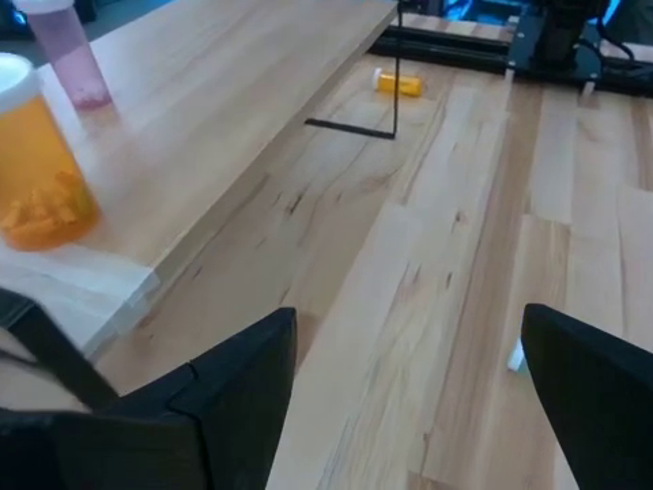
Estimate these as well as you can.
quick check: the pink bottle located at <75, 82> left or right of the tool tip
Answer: left
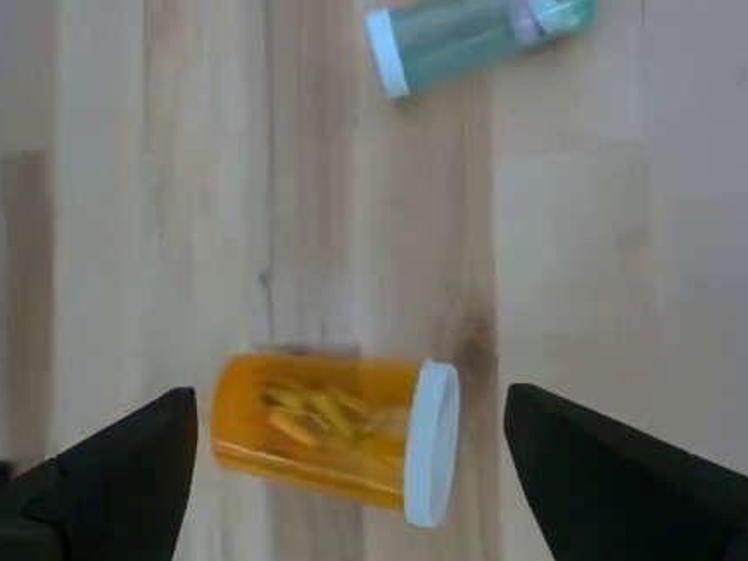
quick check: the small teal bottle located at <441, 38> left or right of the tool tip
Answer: right
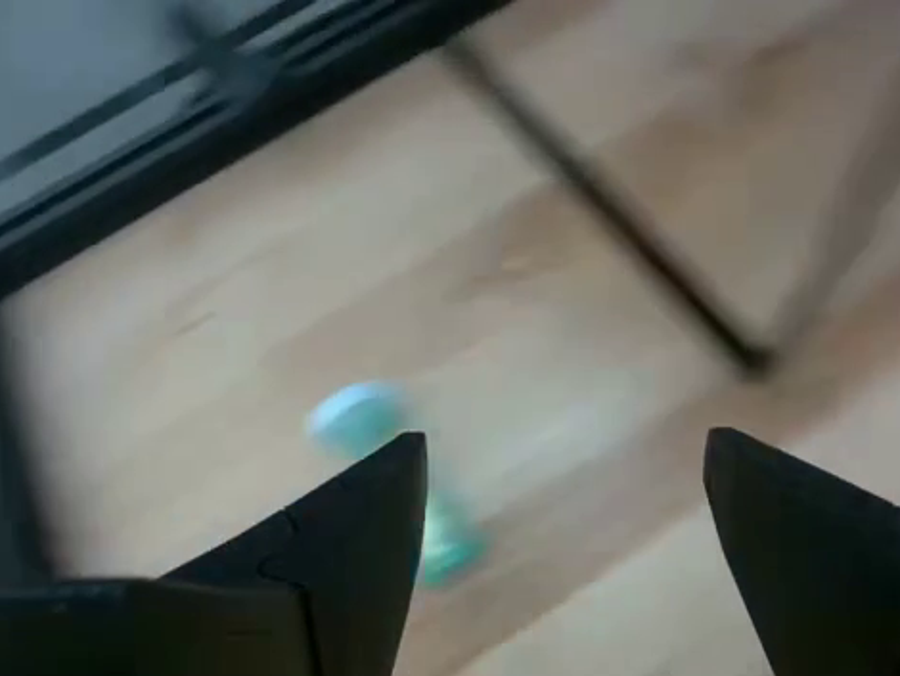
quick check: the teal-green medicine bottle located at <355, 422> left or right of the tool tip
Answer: left
